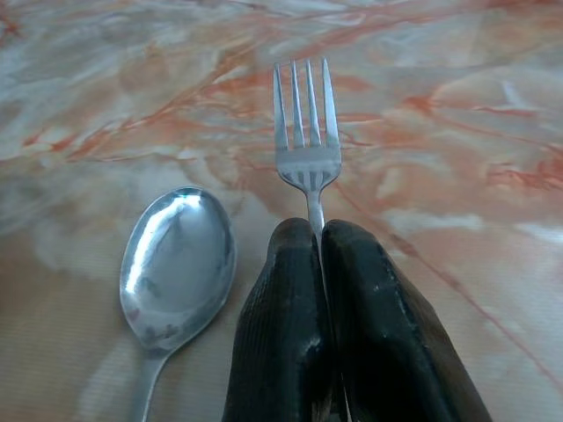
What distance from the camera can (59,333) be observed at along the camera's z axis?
121 mm

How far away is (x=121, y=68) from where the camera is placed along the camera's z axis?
279mm

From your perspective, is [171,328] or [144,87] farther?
[144,87]

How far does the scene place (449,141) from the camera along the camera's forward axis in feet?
0.571

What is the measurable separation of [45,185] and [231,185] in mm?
100

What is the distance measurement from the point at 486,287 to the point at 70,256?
157 millimetres

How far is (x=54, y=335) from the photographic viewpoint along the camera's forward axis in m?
0.121

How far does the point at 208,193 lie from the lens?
0.508ft

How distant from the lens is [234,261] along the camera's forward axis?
133mm

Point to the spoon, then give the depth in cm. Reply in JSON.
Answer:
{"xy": [179, 262], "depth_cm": 13.1}

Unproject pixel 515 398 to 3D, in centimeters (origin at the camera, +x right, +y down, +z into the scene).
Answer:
(6.4, 5.1, 9.5)

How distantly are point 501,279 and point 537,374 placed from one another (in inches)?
1.21

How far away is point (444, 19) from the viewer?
27.6 centimetres

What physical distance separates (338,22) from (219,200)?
21.9 cm

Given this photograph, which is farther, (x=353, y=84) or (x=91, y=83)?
(x=91, y=83)

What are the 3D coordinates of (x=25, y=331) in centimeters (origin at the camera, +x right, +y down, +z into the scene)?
(-8.8, 4.2, 12.3)

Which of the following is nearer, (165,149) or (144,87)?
(165,149)

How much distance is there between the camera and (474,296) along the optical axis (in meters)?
0.116
